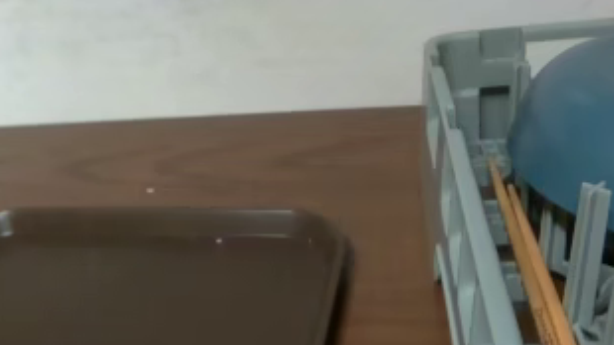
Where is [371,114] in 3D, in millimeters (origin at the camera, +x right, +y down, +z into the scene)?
(59, -53, 601)

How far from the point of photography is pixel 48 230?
0.47m

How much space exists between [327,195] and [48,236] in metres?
0.21

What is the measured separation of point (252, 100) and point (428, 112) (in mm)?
270

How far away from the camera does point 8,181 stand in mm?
559

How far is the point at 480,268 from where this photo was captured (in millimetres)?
224

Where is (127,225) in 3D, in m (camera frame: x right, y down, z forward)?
(-0.132, 0.039, 0.466)

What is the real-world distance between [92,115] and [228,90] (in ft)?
0.50

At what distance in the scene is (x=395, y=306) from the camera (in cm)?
36.5

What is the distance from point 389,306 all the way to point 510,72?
210mm

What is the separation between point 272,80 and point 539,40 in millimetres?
255

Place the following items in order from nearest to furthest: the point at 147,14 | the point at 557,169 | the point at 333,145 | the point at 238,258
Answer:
the point at 557,169, the point at 238,258, the point at 333,145, the point at 147,14

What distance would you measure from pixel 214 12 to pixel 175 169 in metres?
0.16

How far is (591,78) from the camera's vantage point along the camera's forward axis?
34.0 centimetres

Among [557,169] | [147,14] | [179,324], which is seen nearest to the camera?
[557,169]

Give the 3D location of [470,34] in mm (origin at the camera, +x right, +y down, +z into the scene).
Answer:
(115, -97, 466)

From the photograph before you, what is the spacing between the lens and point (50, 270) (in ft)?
1.41

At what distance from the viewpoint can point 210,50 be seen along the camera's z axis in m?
0.62

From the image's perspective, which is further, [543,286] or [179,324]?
[179,324]

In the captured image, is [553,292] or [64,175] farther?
[64,175]

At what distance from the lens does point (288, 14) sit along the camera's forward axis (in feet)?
1.95

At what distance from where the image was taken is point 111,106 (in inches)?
26.00

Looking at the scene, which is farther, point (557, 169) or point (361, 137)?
point (361, 137)
